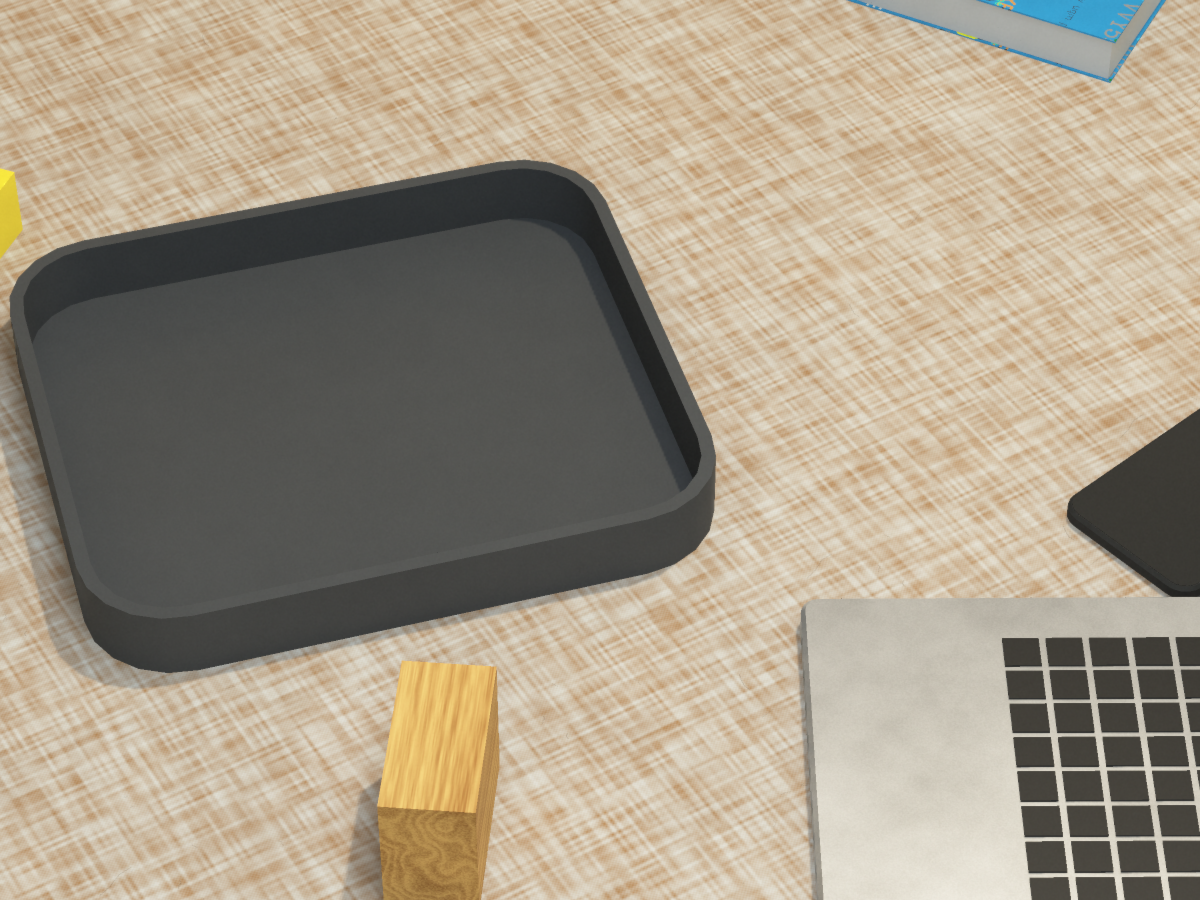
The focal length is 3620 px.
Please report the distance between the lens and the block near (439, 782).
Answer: I'd estimate 4.8 ft.
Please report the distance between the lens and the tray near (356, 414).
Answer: I'd estimate 5.6 ft.
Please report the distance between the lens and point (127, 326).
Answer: I'd estimate 5.7 ft.
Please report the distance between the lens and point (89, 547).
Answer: I'd estimate 5.4 ft.
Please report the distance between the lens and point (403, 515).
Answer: I'd estimate 5.4 ft.
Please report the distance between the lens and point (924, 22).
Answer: I'd estimate 6.3 ft.
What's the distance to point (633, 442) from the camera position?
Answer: Estimated at 5.5 ft.
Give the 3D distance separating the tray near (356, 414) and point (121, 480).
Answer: roughly 0.4 ft
